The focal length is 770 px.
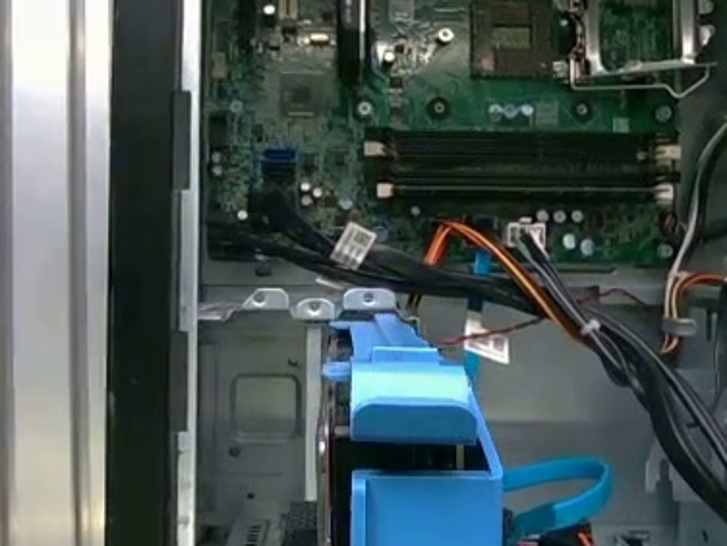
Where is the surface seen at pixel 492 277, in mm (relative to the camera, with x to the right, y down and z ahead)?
(59, 2, 354)

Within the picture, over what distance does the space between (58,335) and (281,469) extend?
0.139 meters

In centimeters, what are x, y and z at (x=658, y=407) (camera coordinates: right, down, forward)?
(11.9, 5.4, 31.5)

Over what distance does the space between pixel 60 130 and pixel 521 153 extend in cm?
24.5

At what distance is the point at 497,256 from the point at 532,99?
9.9 centimetres

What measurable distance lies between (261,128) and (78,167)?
0.105 meters

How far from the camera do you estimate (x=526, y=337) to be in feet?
1.374

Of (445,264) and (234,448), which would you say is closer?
(445,264)

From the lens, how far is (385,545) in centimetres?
10.9

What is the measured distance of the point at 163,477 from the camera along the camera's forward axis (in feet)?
0.776

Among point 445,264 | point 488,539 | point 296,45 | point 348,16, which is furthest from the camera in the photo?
point 296,45

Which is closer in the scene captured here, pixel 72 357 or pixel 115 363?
pixel 115 363

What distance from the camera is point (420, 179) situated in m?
0.387

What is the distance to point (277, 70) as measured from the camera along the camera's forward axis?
0.393 m

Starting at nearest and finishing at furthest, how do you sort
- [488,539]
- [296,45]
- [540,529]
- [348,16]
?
[488,539], [540,529], [348,16], [296,45]

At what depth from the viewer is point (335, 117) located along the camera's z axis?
0.395 meters

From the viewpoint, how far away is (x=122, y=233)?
235mm

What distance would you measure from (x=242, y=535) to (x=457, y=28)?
0.278 meters

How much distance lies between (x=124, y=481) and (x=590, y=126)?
289 millimetres

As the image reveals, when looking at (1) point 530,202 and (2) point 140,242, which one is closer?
(2) point 140,242

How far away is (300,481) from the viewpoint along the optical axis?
0.409 meters

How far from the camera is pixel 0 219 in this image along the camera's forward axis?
406 mm

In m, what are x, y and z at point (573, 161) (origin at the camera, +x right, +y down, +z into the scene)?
(0.107, -0.057, 0.392)
